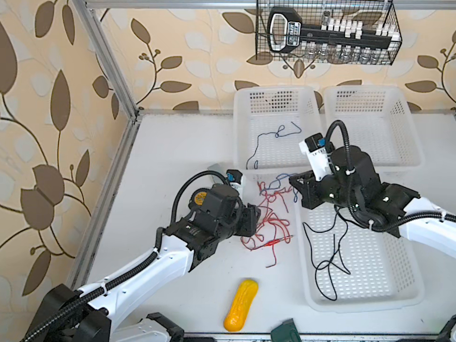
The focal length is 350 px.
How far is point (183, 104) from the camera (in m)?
1.232
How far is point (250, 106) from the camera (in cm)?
118.3
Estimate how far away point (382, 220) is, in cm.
58.0
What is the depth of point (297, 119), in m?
1.193
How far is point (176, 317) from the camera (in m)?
0.846
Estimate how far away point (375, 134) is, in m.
1.168
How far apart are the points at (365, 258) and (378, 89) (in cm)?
55.2
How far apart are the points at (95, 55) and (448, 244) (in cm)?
105.6
